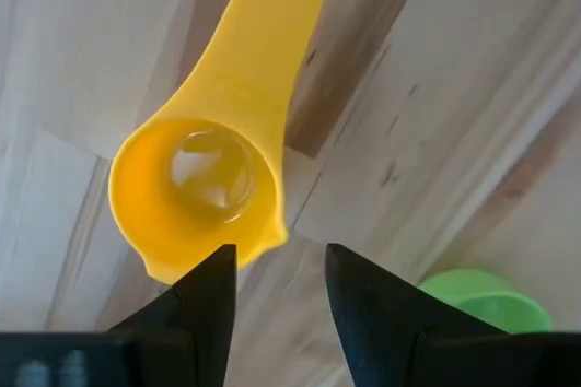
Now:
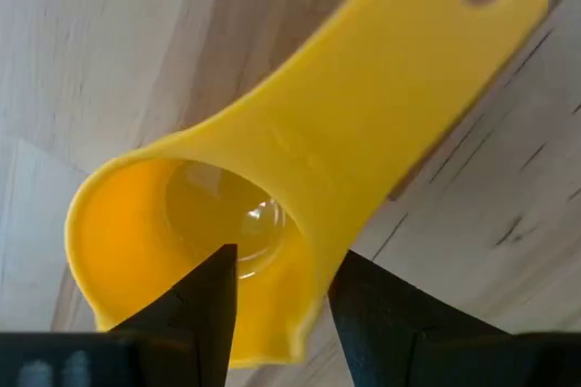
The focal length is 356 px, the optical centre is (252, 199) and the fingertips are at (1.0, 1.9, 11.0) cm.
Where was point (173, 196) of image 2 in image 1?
[176, 162]
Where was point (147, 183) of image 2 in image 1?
[160, 148]
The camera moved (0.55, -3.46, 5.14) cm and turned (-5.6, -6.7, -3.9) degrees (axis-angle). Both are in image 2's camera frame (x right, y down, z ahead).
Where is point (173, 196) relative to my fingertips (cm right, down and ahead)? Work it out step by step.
Match in image 1: (176, 162)
Lens distortion: small
Corrected for the turn = (176, 162) rotated by (5.6, 6.7, 3.9) degrees = (222, 124)
Shift in y = 124 - 196 = -72 px
Pixels from centre = 124 - 199 = -75 px
Depth = (focal length * move down - pixels from centre * move ahead) / shift = (356 * (-3.46) - (-75) * 5.14) / (-72) = (-1231.76 - (-385.5)) / (-72) = -846.26 / (-72) = 11.8 cm
Right of the camera = (x - centre x) * depth / focal length = (173 - 252) * 11.8 / 356 = -2.6 cm
Down from the camera = (y - centre y) * depth / focal length = (196 - 199) * 11.8 / 356 = -0.1 cm
Offset = (right, down, depth) - fingertips = (-2.6, -0.1, 11.8) - (1.0, 1.9, 11.0) = (-3.6, -2.0, 0.8) cm
Is that point where the fingertips would close? maybe
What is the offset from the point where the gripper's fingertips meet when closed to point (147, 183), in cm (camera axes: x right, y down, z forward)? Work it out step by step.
Match in image 1: (160, 148)
Lens distortion: small
Corrected for the turn = (160, 148) rotated by (5.6, 6.7, 3.9) degrees = (207, 109)
Shift in y = 109 - 183 = -74 px
Pixels from centre = 109 - 199 = -90 px
Depth = (focal length * move down - pixels from centre * move ahead) / shift = (356 * (-3.46) - (-90) * 5.14) / (-74) = (-1231.76 - (-462.6)) / (-74) = -769.16 / (-74) = 10.4 cm
Right of the camera = (x - centre x) * depth / focal length = (147 - 252) * 10.4 / 356 = -3.1 cm
Down from the camera = (y - centre y) * depth / focal length = (183 - 199) * 10.4 / 356 = -0.5 cm
Offset = (right, down, depth) - fingertips = (-3.1, -0.5, 10.4) - (1.0, 1.9, 11.0) = (-4.1, -2.4, -0.6) cm
Is that point where the fingertips would close? no
